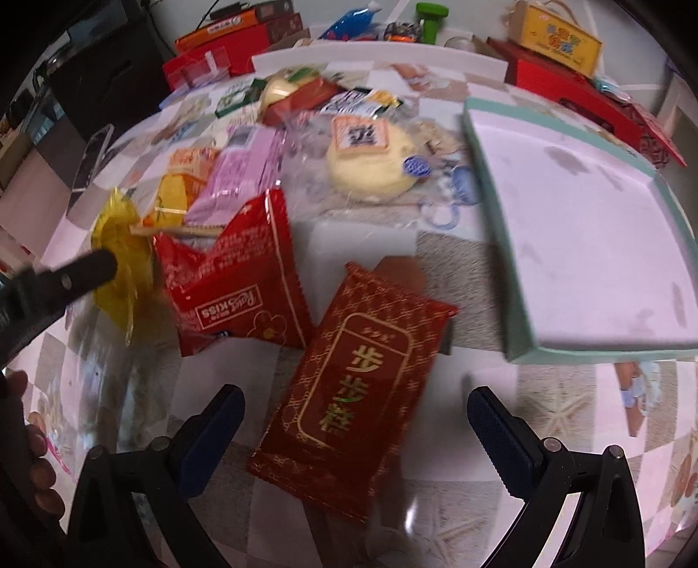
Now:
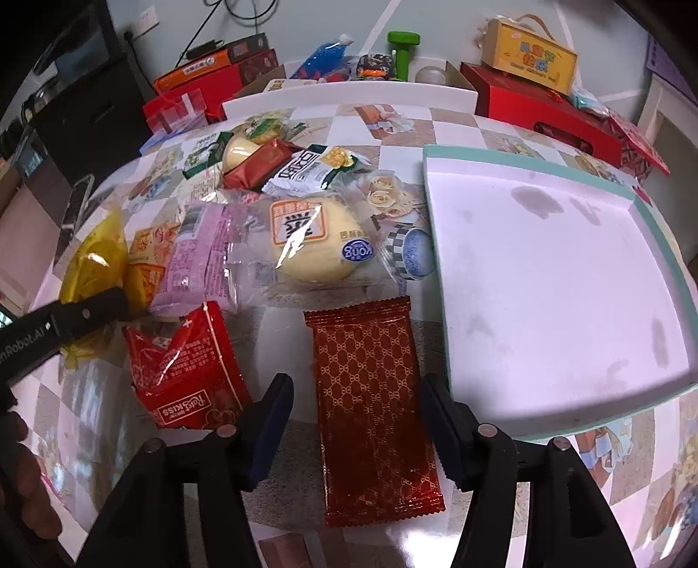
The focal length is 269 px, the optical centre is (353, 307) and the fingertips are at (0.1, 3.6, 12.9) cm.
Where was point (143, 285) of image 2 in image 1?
[185, 194]
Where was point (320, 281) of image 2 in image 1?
[376, 197]
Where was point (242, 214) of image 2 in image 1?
[297, 131]
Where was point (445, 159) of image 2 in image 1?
[485, 112]
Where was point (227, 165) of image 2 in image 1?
[266, 102]
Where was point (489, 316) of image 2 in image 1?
[536, 247]
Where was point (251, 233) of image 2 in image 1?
[307, 148]
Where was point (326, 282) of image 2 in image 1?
[381, 198]
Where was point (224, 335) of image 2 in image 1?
[285, 226]
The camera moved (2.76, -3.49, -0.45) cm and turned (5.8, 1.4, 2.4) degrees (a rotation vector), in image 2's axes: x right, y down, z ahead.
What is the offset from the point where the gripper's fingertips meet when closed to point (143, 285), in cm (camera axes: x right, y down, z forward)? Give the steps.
In image 1: (185, 194)
Lens distortion: too large to triangulate
Depth ≈ 14.3 cm
Right of the camera ≈ -14.5 cm
Down from the camera ≈ -1.5 cm
Offset = (right, down, depth) - fingertips = (-14.5, -1.5, 14.3) - (0.1, 3.6, 12.9) = (-14.6, -5.1, 1.4) cm
Between the fingers? no
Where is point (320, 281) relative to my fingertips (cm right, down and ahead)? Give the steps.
In image 1: (376, 197)
Lens distortion: too large to triangulate
Depth ≈ 15.2 cm
Right of the camera = (x - centre x) · depth / focal length = (320 - 353) · 15.2 / 269 = -1.9 cm
Down from the camera = (y - centre y) · depth / focal length = (281 - 307) · 15.2 / 269 = -1.5 cm
Offset = (right, down, depth) - fingertips = (-1.9, -1.5, 15.2) - (0.1, 3.6, 12.9) = (-2.0, -5.1, 2.3) cm
Between the fingers? no
